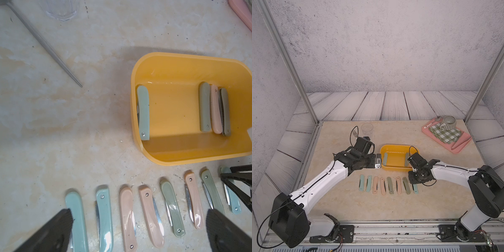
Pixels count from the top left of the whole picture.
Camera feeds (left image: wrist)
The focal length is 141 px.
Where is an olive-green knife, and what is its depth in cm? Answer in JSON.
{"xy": [204, 106], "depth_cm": 28.9}
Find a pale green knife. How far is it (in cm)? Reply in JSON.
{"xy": [143, 112], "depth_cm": 25.8}
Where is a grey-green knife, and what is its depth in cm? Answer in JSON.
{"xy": [225, 113], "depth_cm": 29.5}
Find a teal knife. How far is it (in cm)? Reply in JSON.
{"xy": [234, 202], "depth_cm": 28.6}
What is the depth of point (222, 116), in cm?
29.6
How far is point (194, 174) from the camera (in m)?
0.271
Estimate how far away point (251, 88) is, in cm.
25.9
